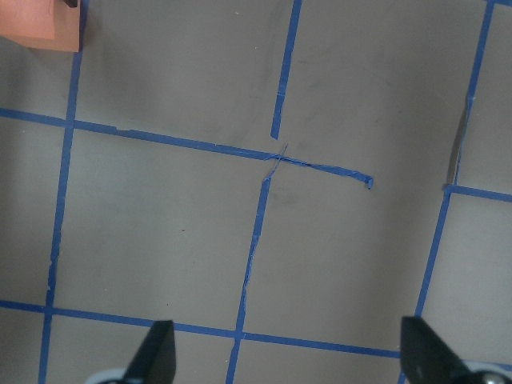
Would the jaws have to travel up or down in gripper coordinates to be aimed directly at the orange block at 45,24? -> Up
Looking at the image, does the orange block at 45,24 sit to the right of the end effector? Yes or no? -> No
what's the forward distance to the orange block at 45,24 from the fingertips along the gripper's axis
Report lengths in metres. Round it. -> 0.23 metres
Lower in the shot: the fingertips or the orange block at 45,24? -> The fingertips
